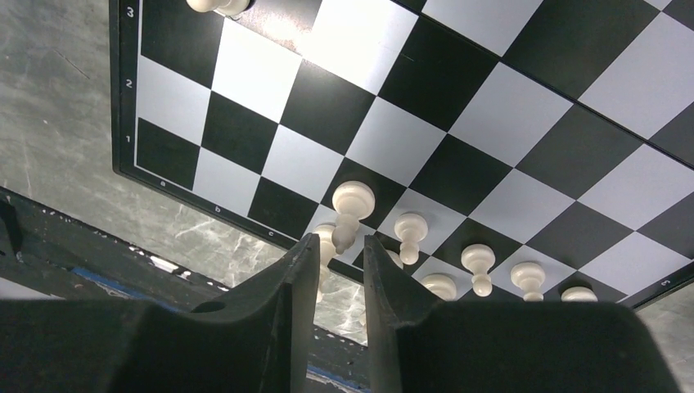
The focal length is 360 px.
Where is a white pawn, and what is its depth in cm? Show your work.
Position in the image: (478, 258)
Endpoints: (472, 244), (491, 289)
Size in the image = √((491 − 472)² + (289 − 244)²) = 49 px
Real size ≈ 2.2 cm
Distance from the camera = focal length × real size ÷ size in the image = 360 × 2.2 ÷ 49 = 16.2 cm
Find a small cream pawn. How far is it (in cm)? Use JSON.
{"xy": [526, 272], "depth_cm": 17.2}
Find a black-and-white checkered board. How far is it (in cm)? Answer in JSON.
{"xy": [502, 108], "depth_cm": 13.1}
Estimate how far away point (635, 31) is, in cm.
10.9
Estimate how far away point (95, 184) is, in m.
0.226
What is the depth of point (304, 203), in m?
0.178
